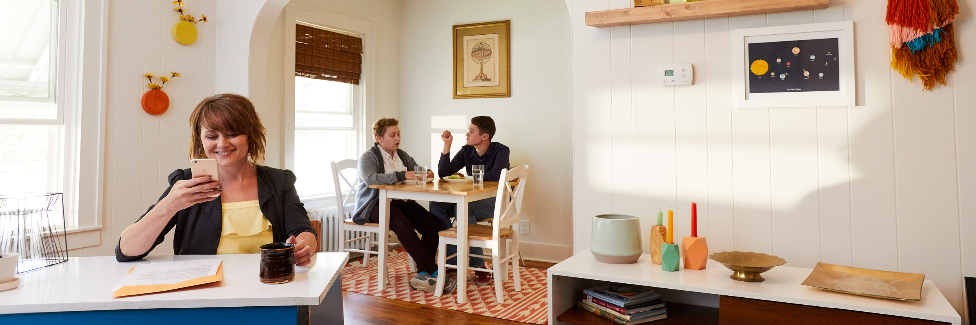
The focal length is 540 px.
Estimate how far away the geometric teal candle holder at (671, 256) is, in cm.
165.3
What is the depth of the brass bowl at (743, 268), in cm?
157.7
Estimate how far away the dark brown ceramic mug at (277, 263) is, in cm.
114.5
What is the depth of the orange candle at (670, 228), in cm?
169.7
